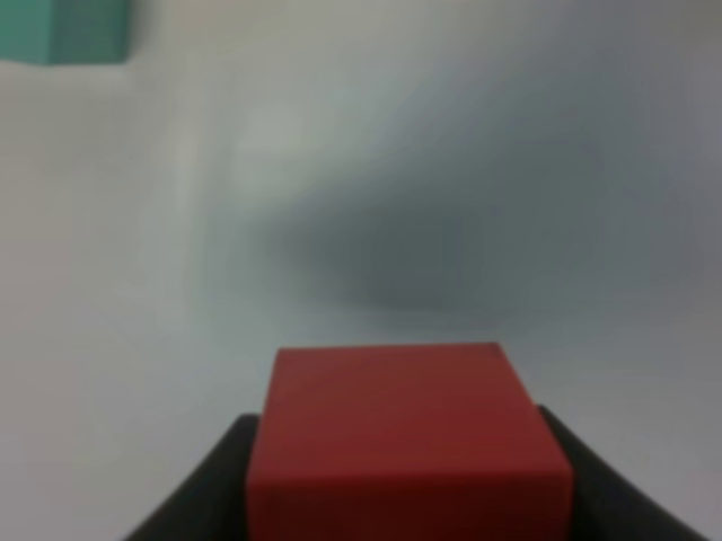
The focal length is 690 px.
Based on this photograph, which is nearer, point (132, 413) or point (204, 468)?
point (204, 468)

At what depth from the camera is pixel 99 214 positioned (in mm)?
183

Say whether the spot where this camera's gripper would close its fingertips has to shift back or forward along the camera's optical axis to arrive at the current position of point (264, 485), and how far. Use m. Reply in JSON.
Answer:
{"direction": "back", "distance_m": 0.024}

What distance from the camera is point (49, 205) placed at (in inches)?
7.25

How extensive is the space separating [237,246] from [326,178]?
30mm

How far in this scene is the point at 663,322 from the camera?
7.02 inches

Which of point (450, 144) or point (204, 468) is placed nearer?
point (204, 468)

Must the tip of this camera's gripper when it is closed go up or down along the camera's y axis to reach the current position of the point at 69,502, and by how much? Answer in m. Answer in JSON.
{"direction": "down", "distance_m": 0.039}

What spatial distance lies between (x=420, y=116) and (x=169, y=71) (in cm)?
6.4

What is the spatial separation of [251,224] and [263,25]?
1.94 inches

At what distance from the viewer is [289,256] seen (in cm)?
18.1

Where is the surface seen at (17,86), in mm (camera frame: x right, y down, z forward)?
(-88, -47, 177)

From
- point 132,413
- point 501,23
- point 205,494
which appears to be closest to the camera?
point 205,494

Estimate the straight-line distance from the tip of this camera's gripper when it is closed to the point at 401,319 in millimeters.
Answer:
65

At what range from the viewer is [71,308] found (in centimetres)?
19.1

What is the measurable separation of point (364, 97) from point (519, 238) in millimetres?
53

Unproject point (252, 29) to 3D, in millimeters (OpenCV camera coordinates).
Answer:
(-27, -59, 168)

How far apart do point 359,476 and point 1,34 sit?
0.392 ft

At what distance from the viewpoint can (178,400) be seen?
0.639ft

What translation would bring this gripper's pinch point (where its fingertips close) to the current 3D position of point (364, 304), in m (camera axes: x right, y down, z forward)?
(-0.002, -0.021, 0.062)

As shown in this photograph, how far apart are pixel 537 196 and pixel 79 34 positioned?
0.371ft

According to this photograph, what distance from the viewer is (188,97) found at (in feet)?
0.575

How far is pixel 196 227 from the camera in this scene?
0.182 m

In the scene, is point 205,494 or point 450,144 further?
point 450,144

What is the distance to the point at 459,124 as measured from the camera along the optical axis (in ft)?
0.555

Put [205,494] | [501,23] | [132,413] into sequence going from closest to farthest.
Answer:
[205,494]
[501,23]
[132,413]

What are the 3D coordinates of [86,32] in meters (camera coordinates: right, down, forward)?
(-0.062, -0.054, 0.156)
